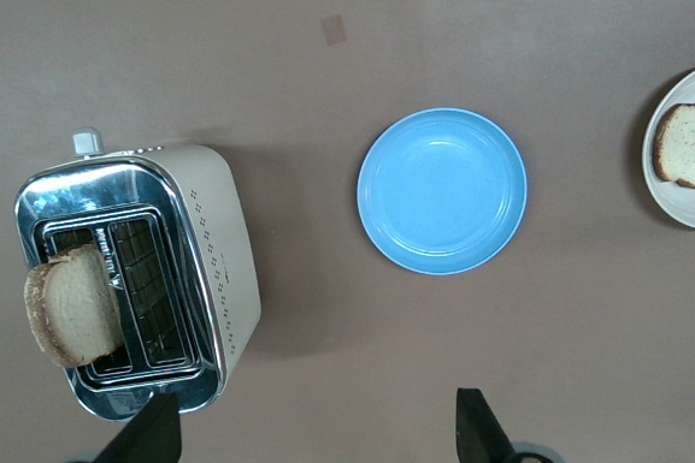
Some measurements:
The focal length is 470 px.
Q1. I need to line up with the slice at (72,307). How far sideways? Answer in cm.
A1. Maybe 22.5 centimetres to the left.

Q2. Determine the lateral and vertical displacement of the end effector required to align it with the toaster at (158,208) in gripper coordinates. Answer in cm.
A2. It's 15.3 centimetres to the left and 5.4 centimetres up.

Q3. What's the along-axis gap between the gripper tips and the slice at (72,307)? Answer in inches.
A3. The slice at (72,307) is 8.9 inches ahead.

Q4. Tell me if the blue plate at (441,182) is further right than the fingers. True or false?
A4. true

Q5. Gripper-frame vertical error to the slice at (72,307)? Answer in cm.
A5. The gripper's vertical error to the slice at (72,307), expressed in its own frame, is 2.9 centimetres down.

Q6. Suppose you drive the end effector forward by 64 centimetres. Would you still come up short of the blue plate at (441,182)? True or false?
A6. false

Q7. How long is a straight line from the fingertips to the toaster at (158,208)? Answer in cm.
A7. Approximately 28.7 centimetres.

